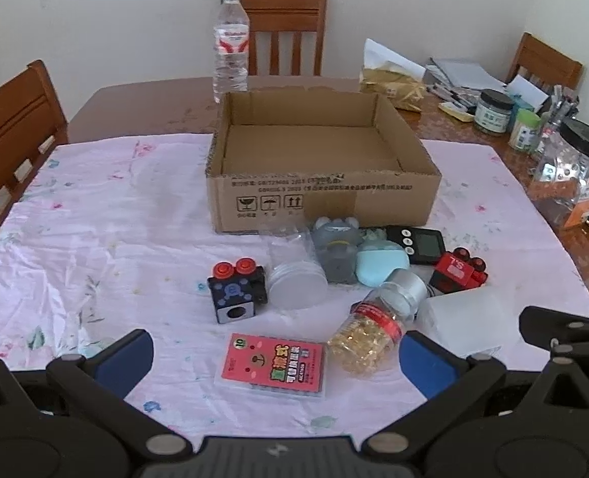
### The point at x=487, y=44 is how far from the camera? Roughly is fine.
137 centimetres

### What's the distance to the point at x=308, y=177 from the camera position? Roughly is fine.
37 centimetres

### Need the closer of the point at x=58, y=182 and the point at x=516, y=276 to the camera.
the point at x=516, y=276

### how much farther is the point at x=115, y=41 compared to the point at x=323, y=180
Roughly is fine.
84 centimetres

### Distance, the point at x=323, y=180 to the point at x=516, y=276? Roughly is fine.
25 centimetres

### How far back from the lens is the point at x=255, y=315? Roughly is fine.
34 centimetres

